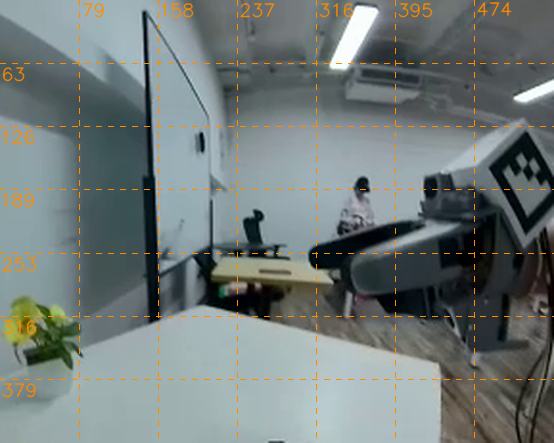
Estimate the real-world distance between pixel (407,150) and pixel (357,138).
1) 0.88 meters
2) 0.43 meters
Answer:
1
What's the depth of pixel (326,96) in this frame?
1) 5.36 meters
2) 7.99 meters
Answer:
1
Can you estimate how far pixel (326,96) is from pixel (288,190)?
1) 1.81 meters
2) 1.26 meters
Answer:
1
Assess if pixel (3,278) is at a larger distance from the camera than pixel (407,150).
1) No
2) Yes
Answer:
1
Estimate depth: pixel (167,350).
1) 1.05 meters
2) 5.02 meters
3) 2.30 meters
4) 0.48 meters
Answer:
4
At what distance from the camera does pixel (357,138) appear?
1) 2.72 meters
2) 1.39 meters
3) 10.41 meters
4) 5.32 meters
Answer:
4
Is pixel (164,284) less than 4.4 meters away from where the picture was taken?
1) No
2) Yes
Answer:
2
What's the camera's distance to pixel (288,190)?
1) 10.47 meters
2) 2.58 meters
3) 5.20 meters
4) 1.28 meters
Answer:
3
